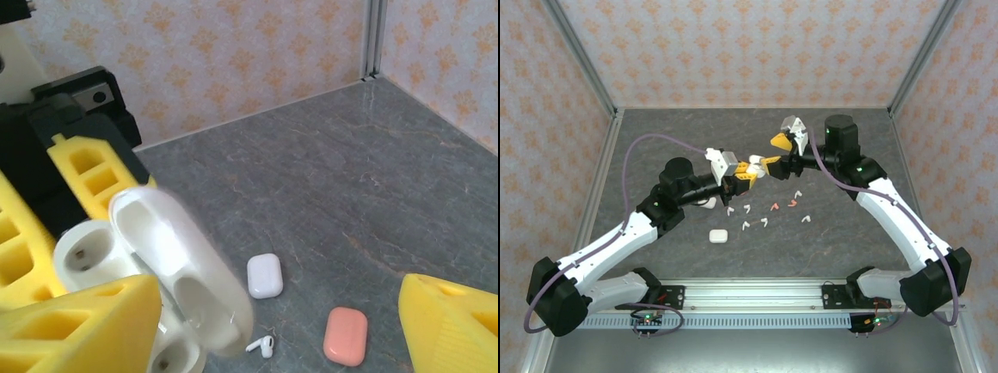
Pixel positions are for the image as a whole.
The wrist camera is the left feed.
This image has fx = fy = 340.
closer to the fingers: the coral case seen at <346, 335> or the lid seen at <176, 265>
The lid.

